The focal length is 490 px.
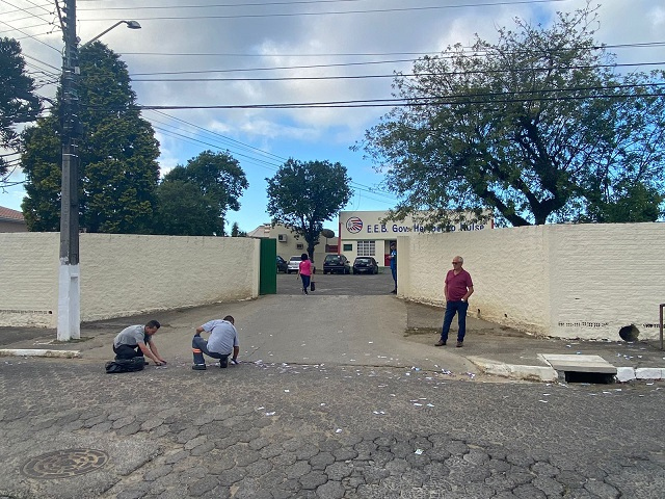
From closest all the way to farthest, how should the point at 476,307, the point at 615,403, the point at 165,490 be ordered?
the point at 165,490, the point at 615,403, the point at 476,307

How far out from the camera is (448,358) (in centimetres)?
843

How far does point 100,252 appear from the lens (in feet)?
40.0

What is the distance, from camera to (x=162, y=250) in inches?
532

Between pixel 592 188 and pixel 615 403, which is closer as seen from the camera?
pixel 615 403

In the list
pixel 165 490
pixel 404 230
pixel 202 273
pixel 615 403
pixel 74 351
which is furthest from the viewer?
pixel 404 230

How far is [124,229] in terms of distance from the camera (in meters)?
28.5

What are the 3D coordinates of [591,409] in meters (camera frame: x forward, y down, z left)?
(5.78, 1.86, -3.03)

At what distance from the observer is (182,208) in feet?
121

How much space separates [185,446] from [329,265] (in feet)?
109

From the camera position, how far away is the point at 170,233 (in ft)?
121

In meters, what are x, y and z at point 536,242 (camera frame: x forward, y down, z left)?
(10.00, -0.14, -4.13)

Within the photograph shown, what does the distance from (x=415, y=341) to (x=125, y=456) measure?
654 cm

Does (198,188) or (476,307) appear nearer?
(476,307)

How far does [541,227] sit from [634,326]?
251cm

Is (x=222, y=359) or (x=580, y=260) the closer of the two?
(x=222, y=359)

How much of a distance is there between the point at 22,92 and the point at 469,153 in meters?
21.2

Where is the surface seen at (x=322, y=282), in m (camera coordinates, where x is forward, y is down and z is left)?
(27.75, 1.84, 0.55)

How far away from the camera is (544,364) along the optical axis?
24.9 feet

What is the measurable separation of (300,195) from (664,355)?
37.5m

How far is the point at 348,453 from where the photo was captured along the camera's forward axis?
443cm

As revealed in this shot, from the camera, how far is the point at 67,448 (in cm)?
462

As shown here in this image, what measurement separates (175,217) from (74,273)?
27.7m
